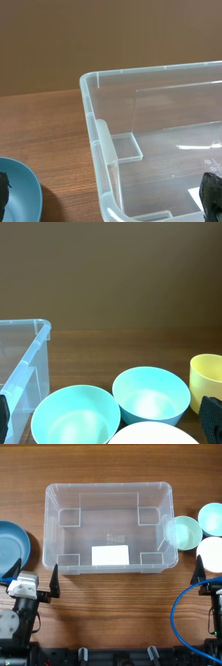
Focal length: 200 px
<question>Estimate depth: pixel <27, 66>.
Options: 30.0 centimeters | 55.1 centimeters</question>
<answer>55.1 centimeters</answer>
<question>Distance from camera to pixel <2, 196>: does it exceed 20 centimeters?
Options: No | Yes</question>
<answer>No</answer>
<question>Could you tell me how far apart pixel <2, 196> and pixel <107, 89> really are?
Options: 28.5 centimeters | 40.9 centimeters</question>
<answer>28.5 centimeters</answer>
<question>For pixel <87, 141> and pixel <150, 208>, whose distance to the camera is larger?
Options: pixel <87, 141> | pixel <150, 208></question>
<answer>pixel <87, 141></answer>
